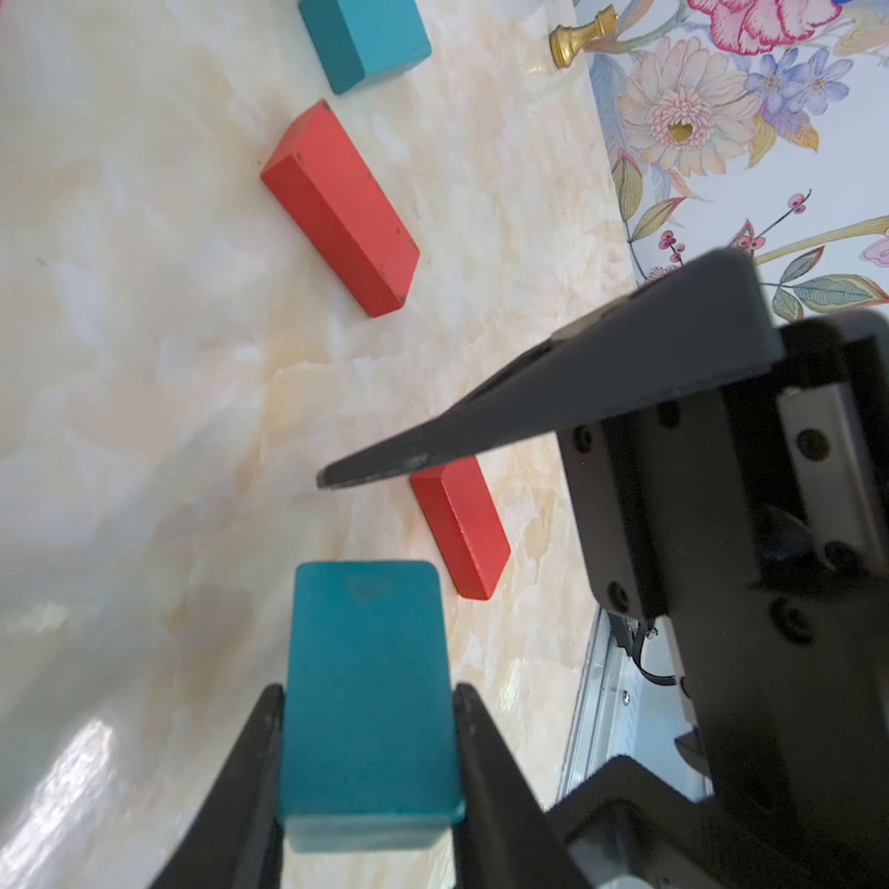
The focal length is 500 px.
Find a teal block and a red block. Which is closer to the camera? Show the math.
Teal block: at (372, 791), depth ~ 7.7 cm
Red block: at (317, 177), depth ~ 14.9 cm
Comparison: 7.7 < 14.9
Closer to the camera: teal block
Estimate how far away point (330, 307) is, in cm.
17.0
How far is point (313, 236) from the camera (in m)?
0.163
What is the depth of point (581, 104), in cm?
46.3
